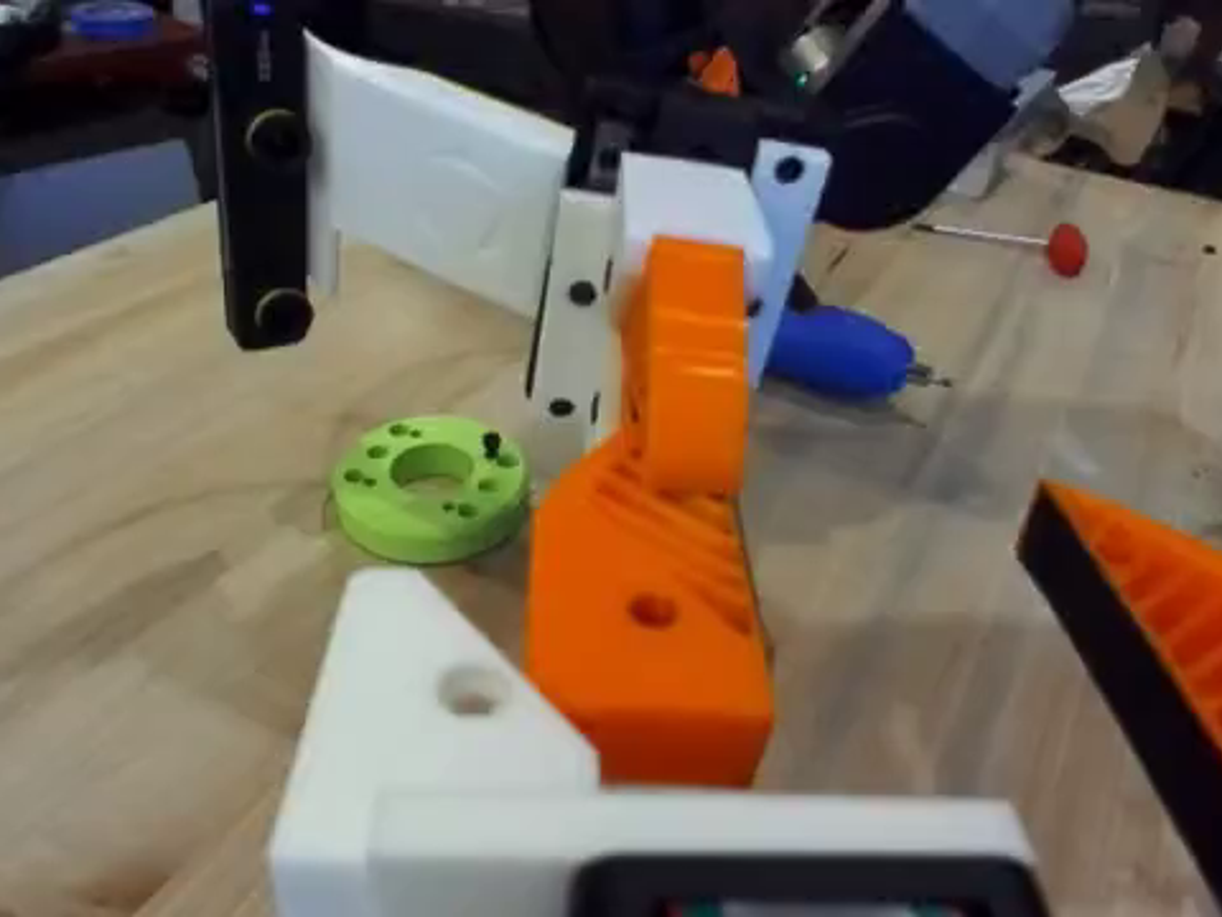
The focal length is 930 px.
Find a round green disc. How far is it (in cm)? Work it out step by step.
Position in the image: (431, 485)
Endpoints: (329, 490), (528, 490)
Span in the image = 528 - 329 = 199 px
Real span ≈ 8.8 cm
Distance = focal length × real span / span in the image = 930 × 8.8 / 199 = 41.1 cm
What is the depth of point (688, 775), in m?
0.14
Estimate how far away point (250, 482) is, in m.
0.44
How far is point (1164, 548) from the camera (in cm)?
13.9
